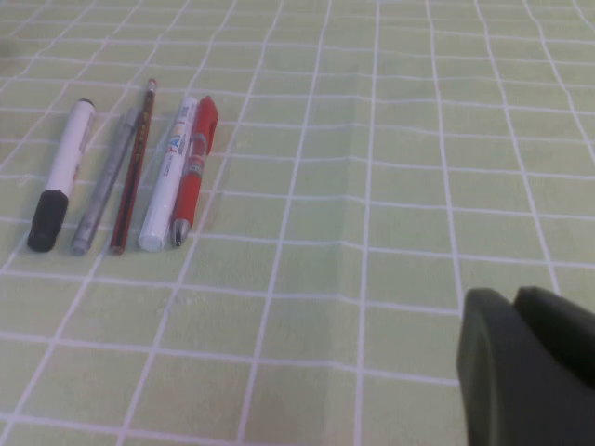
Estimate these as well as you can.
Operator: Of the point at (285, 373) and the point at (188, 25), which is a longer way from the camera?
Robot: The point at (188, 25), I'd say.
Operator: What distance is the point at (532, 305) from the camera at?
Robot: The point at (532, 305) sits about 10.6 centimeters away.
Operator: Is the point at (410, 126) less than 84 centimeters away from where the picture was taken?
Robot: yes
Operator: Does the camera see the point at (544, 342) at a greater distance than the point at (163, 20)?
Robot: no
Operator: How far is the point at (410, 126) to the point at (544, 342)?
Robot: Straight line: 32.3 centimeters.
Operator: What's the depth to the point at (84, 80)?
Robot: 45.9 centimeters, roughly.
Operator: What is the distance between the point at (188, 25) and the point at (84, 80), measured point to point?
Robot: That's roughly 12.7 centimeters.
